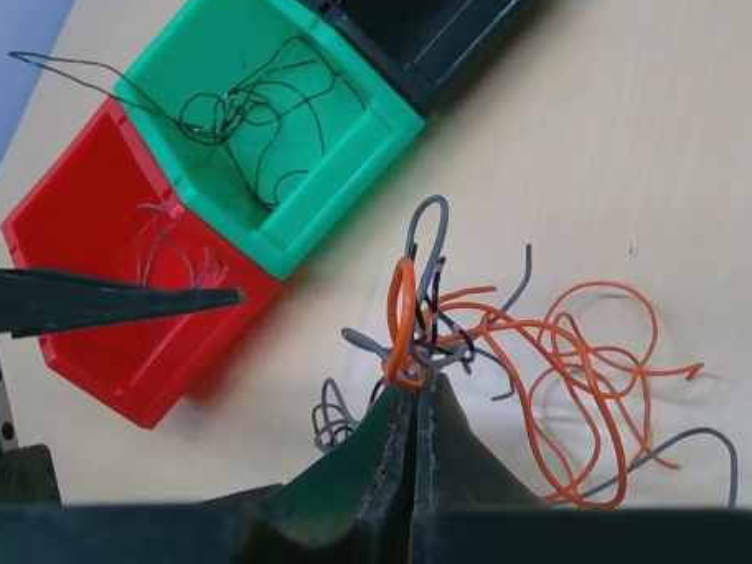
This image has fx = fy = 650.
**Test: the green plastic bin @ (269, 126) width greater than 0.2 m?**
No.

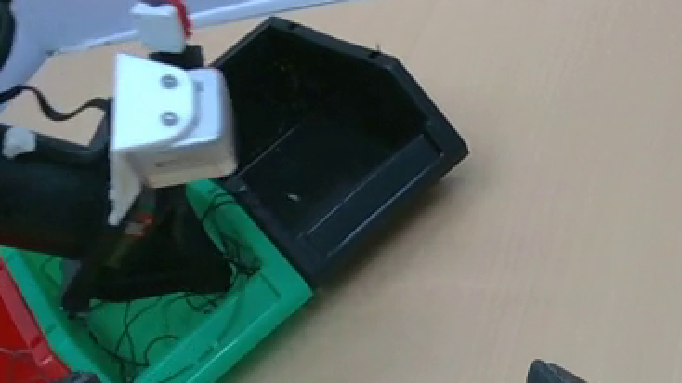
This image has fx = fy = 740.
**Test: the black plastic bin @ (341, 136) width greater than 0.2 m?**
No.

